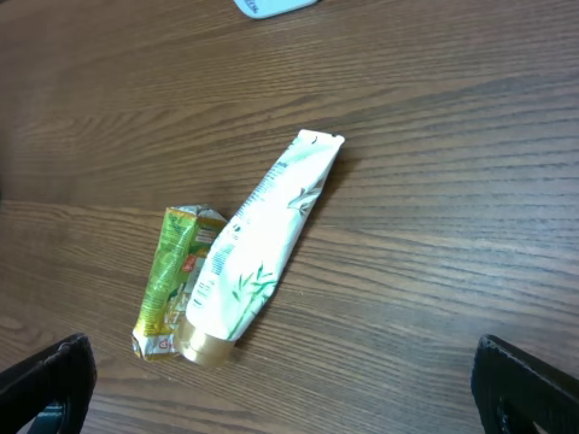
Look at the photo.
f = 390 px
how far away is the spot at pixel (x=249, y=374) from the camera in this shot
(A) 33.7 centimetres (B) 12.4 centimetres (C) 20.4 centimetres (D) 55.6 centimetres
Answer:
A
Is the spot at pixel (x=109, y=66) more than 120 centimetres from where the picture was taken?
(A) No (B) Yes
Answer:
A
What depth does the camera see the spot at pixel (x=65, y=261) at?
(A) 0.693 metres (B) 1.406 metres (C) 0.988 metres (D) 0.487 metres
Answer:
D
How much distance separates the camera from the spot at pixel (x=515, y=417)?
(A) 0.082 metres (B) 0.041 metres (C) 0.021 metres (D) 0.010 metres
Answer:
A
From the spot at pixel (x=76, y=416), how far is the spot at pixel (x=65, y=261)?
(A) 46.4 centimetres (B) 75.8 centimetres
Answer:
A
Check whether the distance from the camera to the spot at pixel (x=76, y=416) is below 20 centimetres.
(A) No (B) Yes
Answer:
B
